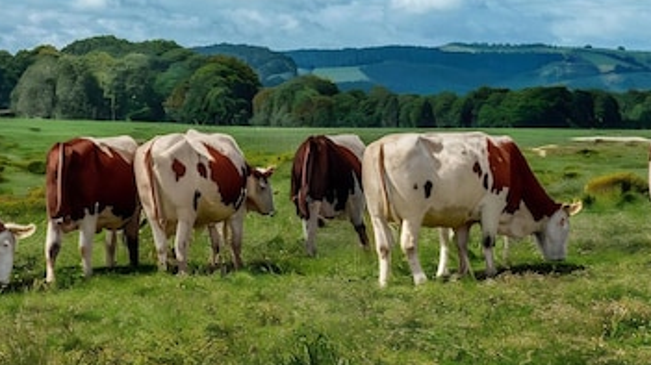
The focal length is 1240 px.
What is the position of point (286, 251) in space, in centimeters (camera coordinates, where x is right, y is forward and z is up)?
(-88, 2786, -154)

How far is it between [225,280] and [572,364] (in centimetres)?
865

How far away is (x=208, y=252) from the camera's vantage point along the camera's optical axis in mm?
27434

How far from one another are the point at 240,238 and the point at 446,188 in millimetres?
5109

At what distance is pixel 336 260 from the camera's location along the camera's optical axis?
2540cm

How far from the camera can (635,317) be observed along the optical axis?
16.6m

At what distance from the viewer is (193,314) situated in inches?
700

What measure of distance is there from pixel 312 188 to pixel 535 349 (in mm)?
13669

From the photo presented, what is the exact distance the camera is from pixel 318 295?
1924 cm

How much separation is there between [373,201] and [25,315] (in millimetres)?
6516

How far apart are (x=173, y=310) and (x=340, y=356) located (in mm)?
5011

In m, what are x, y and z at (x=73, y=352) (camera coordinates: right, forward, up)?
(-3.03, 14.88, -2.05)

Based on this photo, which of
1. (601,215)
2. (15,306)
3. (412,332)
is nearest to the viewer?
(412,332)

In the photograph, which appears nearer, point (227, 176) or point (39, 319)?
point (39, 319)

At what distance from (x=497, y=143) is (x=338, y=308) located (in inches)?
244

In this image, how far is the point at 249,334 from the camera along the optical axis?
16163 mm

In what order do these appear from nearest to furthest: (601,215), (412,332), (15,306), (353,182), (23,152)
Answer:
(412,332) → (15,306) → (353,182) → (601,215) → (23,152)

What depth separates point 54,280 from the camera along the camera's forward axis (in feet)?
71.7

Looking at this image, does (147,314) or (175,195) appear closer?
(147,314)

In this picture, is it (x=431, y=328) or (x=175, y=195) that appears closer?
(x=431, y=328)

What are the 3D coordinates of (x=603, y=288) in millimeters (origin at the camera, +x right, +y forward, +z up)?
(4195, 18836, -1592)

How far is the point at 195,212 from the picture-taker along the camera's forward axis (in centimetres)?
2342

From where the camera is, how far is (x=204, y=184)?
2347cm
